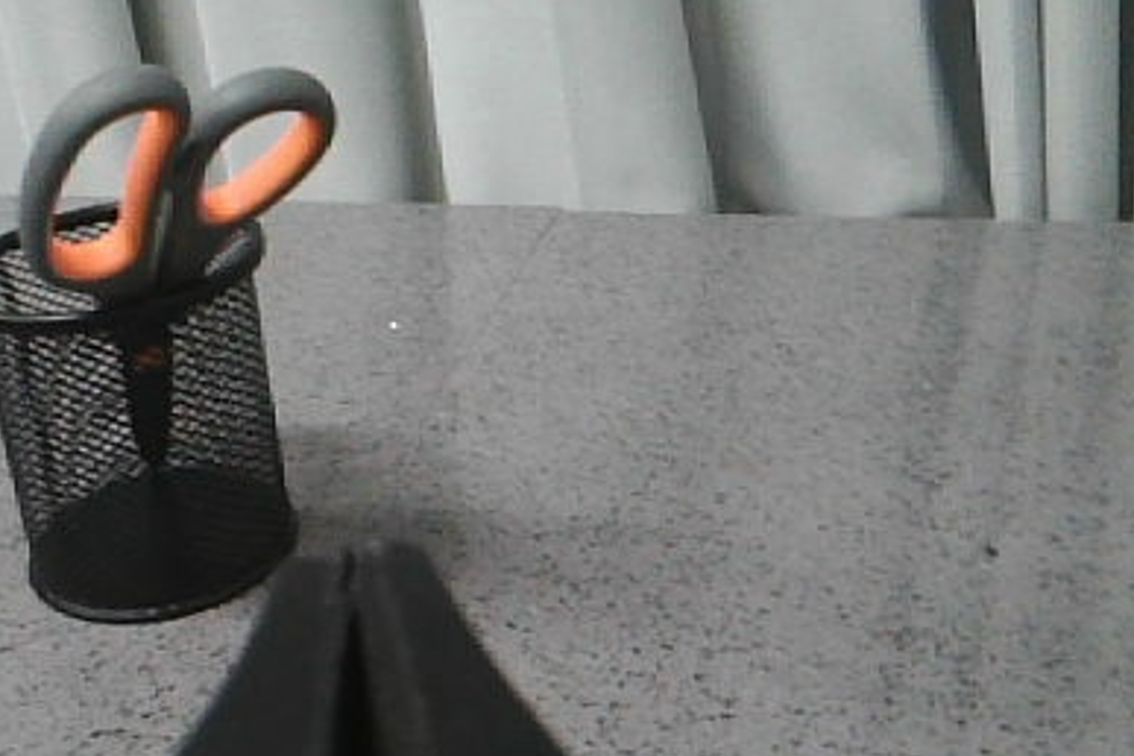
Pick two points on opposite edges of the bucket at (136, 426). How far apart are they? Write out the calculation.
Real size ≈ 7.5 cm
Opposite edges: (5, 435), (273, 404)
Size in pixels = √((273 - 5)² + (435 - 404)²) = 270 px
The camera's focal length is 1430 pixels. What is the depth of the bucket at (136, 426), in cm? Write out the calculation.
Depth = focal length × real size / size in pixels = 1430 × 7.5 / 270 = 39.7 cm
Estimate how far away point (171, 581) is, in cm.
40.0
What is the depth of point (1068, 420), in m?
0.451
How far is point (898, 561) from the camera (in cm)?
39.2
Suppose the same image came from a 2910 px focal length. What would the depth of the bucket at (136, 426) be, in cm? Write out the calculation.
Depth = focal length × real size / size in pixels = 2910 × 7.5 / 270 = 80.8 cm
